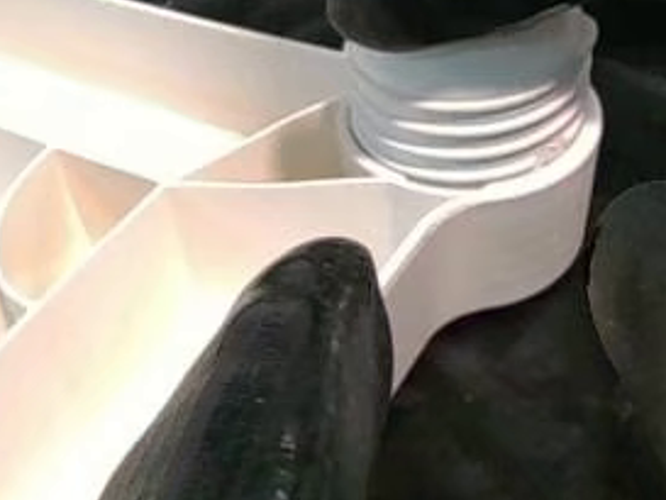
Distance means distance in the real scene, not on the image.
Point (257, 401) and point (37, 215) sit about 5.1 inches from each other.
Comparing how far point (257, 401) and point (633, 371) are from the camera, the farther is point (633, 371).
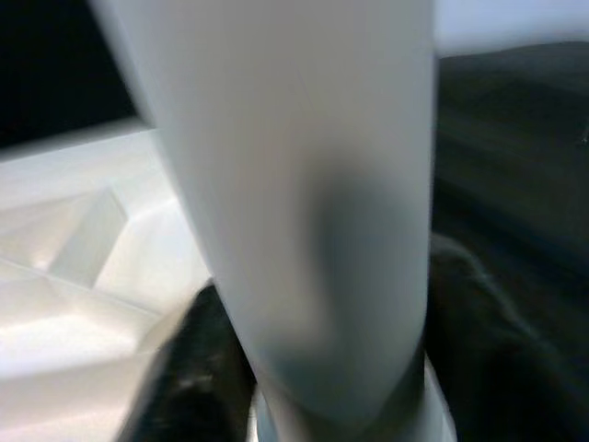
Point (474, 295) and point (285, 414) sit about 1.5 inches from each other.
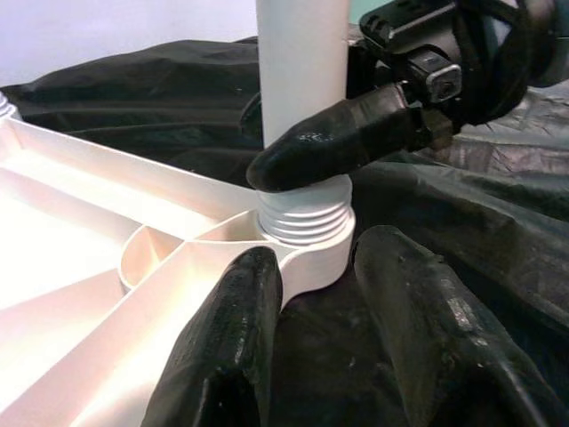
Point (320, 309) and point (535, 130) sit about 10.8 inches from each other.
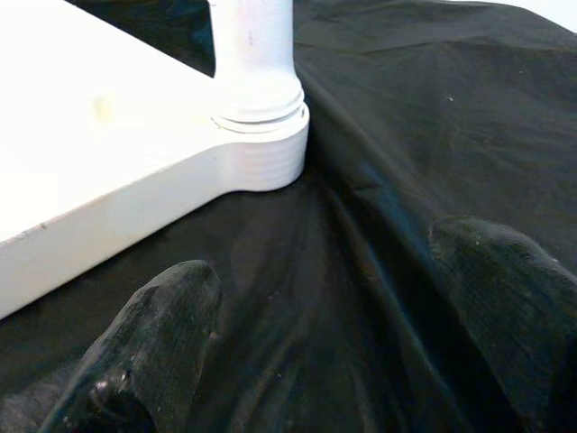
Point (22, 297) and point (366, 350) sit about 5.3 inches from each other.
